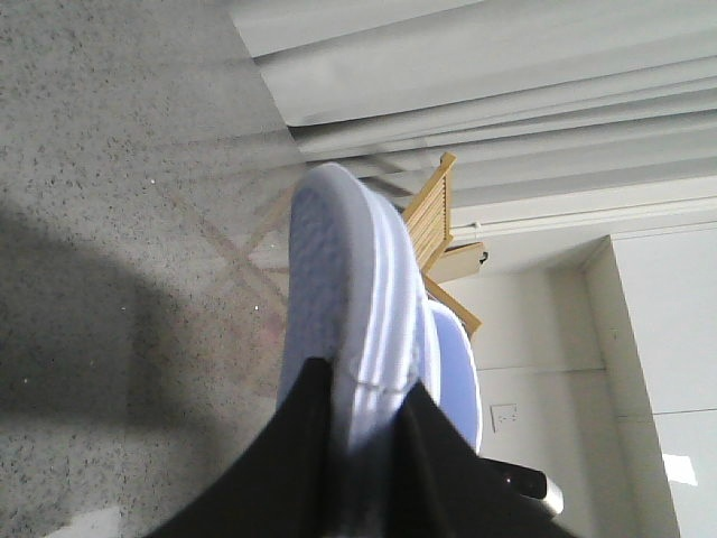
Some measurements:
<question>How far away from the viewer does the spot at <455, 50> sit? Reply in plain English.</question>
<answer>Seen from the camera, the spot at <455, 50> lies at a depth of 0.774 m.</answer>
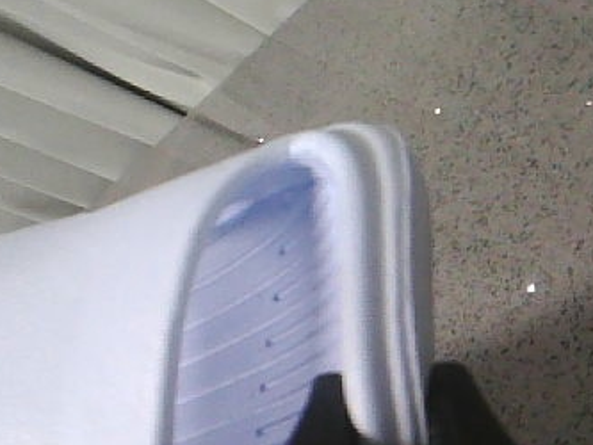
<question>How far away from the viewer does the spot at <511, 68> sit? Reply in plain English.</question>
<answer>Seen from the camera, the spot at <511, 68> lies at a depth of 0.408 m.</answer>
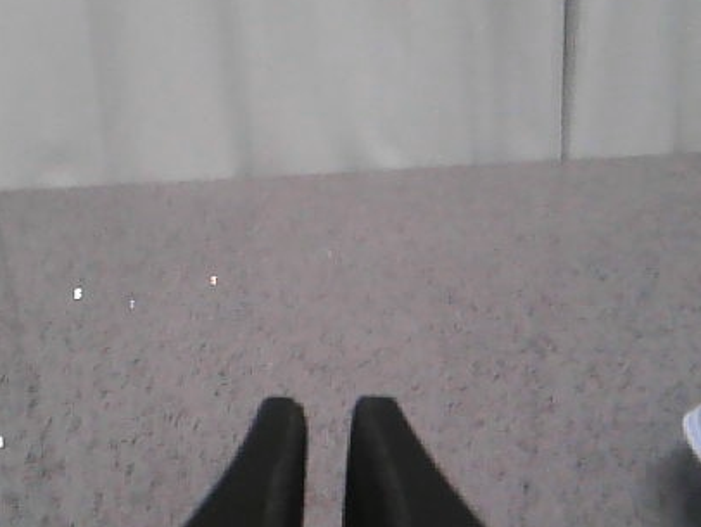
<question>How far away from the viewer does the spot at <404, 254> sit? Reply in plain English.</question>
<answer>Seen from the camera, the spot at <404, 254> lies at a depth of 0.498 m.</answer>
